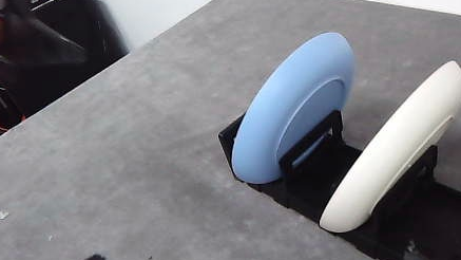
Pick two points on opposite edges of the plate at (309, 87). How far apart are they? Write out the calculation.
True size ≈ 18.6 cm
Opposite edges: (234, 171), (348, 43)
Size in the image = sqrt((348 - 234)^2 + (171 - 43)^2) = 171 px
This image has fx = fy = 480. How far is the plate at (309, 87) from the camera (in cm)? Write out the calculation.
Distance from the camera = focal length * true size / size in the image = 480 * 18.6 / 171 = 52.2 cm
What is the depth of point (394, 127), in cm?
37.5
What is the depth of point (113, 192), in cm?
68.4
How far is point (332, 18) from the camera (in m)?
0.905
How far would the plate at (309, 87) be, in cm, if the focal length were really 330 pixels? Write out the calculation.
Distance from the camera = focal length * true size / size in the image = 330 * 18.6 / 171 = 35.9 cm
